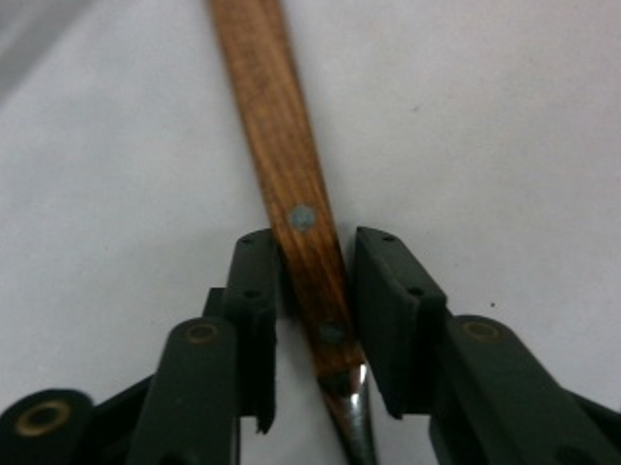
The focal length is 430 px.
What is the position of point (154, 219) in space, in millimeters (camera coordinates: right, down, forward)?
(-39, -3, 106)

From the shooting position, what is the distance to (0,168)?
101 mm

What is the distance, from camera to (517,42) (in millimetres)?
109

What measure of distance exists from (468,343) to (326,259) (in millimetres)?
33

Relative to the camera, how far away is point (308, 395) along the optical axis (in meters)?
0.113

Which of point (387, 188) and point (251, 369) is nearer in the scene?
point (251, 369)

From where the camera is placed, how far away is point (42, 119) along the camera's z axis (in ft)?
0.331

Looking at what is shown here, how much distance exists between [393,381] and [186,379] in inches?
1.43

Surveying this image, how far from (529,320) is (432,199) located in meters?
0.042

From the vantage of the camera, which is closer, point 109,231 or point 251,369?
point 251,369

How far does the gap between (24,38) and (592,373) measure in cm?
17.0

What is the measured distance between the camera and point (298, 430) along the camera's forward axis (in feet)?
0.374

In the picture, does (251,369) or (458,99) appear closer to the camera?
(251,369)

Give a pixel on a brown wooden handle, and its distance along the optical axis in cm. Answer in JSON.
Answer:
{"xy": [276, 125], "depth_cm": 8.8}

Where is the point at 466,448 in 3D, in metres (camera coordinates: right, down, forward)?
(0.021, 0.030, 0.060)

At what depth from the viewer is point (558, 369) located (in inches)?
4.68

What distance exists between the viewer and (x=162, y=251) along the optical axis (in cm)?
10.7

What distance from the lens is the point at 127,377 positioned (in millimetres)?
109
